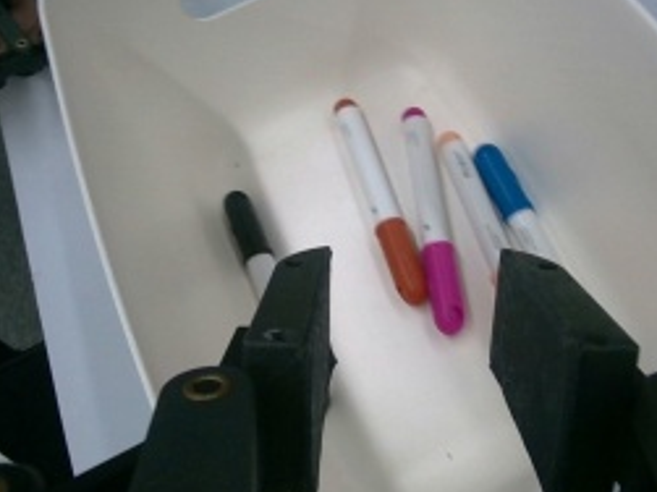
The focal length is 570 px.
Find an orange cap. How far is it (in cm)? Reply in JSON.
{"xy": [393, 236], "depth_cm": 29.4}
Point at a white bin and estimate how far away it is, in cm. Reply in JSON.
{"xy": [482, 30], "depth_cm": 28.3}
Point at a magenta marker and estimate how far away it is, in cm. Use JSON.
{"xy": [438, 249], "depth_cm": 28.7}
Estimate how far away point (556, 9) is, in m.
0.22
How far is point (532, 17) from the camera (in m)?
0.24
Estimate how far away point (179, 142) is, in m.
0.30
